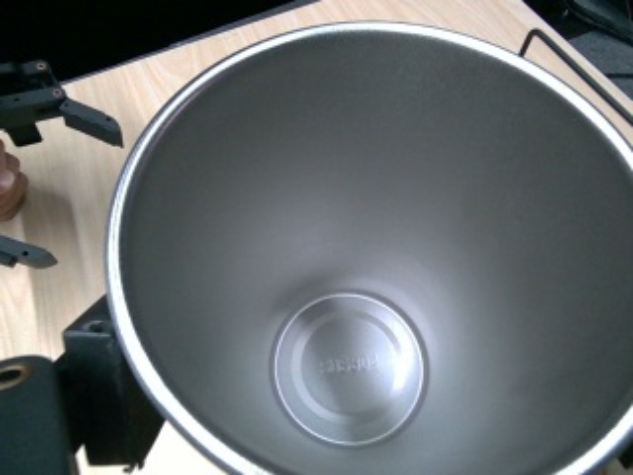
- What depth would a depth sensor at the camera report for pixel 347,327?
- 126 mm
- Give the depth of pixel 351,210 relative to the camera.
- 112 mm
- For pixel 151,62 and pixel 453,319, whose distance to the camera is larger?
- Pixel 151,62
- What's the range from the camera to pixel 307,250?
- 117 mm
